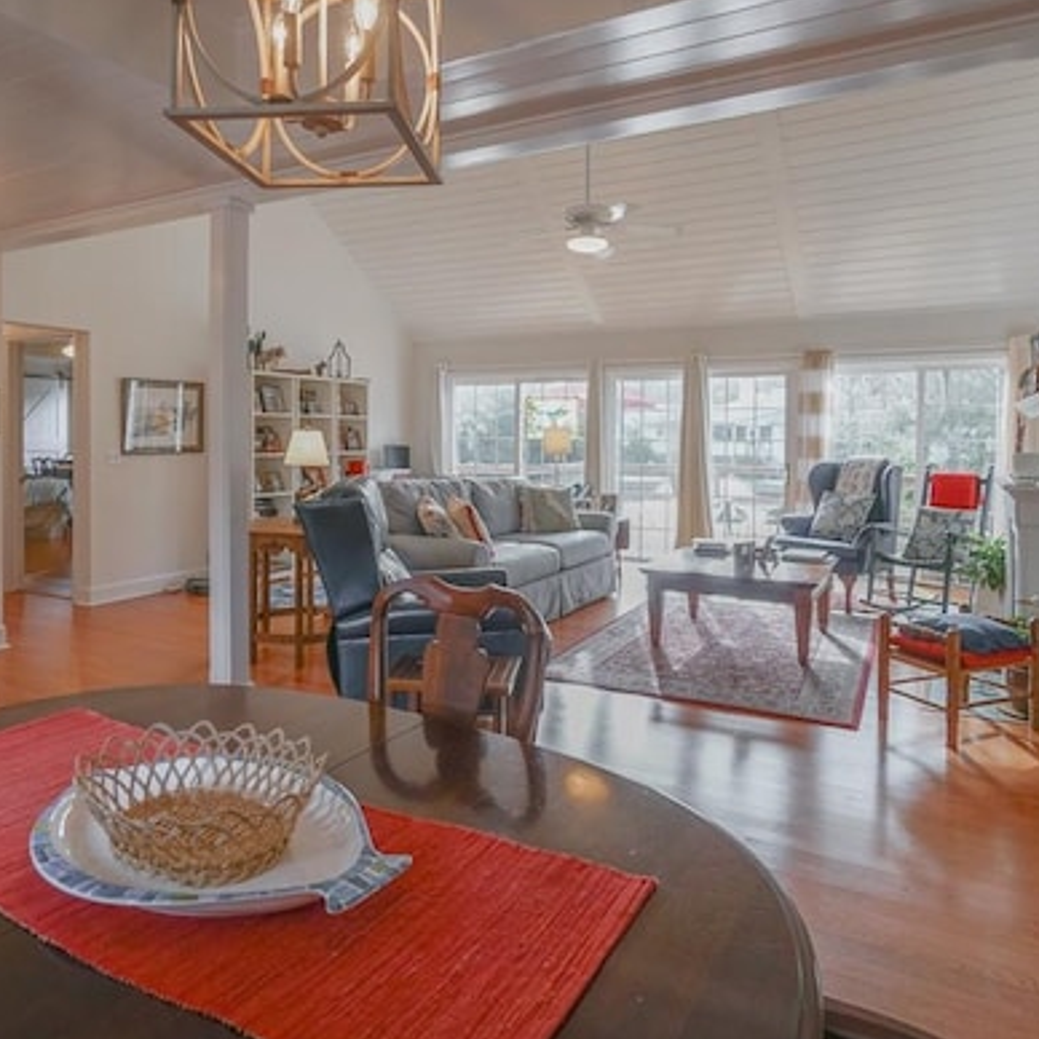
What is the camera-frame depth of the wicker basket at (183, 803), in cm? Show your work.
Edge pixels: (73, 775), (326, 777)
Actual size parallel to the image plane ≈ 30.4 cm
Size in pixels = √((326 - 73)² + (777 - 775)²) = 253 px
Focal length ≈ 810 px
Depth = focal length · actual size / size in pixels = 810 · 30.4 / 253 = 97.3 cm
